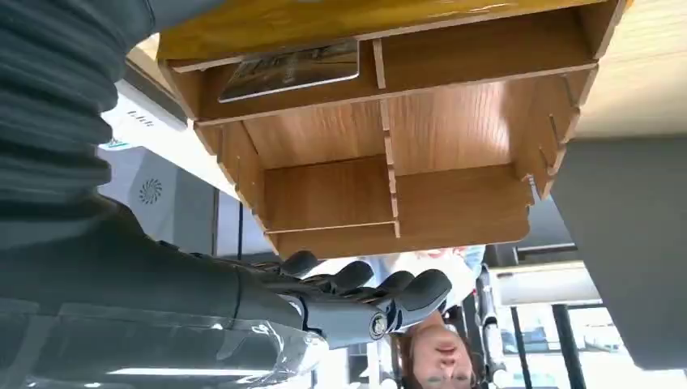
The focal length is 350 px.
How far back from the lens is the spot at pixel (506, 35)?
17.1 centimetres
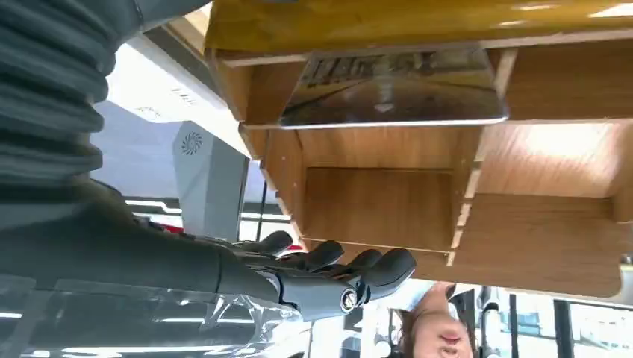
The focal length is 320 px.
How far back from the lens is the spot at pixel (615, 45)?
11.2 centimetres
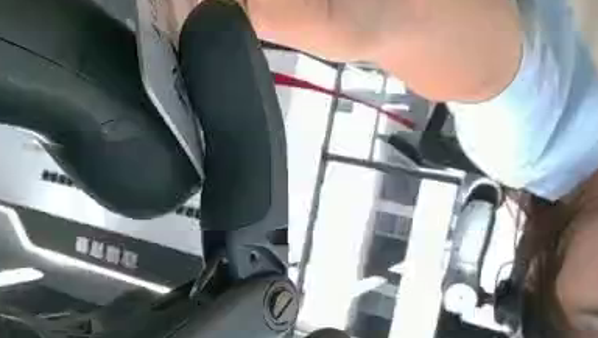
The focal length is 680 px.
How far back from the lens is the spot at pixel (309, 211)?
450.6 centimetres
